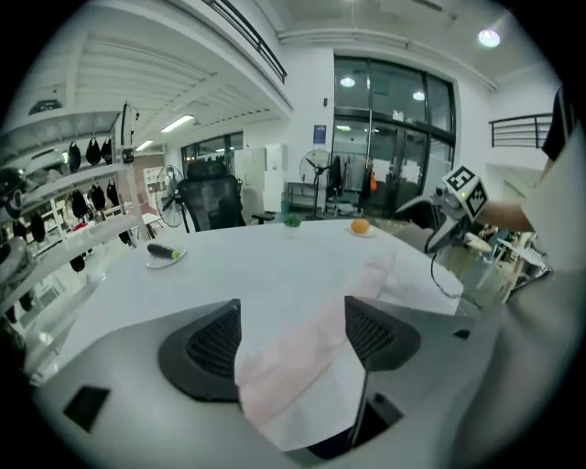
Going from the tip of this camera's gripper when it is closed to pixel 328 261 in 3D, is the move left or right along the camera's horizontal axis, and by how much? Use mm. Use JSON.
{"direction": "right", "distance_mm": 98}

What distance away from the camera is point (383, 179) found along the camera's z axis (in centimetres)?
296.4

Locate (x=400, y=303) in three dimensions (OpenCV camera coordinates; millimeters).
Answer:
(252, 166, 256)

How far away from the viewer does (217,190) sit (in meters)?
1.081

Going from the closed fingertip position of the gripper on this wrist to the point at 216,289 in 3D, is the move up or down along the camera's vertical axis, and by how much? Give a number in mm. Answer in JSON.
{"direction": "down", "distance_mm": 80}

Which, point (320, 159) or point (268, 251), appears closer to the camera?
point (268, 251)

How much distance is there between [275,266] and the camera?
1.255 feet

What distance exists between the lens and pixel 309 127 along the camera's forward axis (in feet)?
9.141

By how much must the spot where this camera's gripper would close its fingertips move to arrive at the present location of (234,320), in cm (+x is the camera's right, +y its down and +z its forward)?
(-4.4, 0.0, -3.7)

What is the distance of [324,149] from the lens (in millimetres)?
2913

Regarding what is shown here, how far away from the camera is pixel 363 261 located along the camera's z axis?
41.2 centimetres

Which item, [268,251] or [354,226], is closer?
[268,251]

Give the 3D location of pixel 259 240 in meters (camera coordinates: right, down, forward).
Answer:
(-0.130, 0.027, 0.517)

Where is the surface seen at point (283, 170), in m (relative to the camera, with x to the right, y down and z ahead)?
(-0.246, -1.501, 3.134)

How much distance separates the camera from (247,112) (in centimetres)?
270.6

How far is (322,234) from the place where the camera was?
1.904 ft

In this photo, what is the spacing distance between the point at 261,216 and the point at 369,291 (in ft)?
3.171

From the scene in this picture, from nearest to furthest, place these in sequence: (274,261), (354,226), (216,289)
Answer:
(216,289)
(274,261)
(354,226)

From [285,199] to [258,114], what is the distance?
2336mm

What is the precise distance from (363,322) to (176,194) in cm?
195.4

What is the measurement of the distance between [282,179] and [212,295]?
3.154 meters

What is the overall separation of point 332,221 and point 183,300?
70.8 cm

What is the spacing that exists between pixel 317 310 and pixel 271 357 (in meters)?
0.126

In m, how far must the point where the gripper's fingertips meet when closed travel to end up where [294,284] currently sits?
0.224

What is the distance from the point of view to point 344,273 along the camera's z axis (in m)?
0.361

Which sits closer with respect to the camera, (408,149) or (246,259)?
(246,259)

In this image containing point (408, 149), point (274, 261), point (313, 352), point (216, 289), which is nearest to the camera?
point (313, 352)
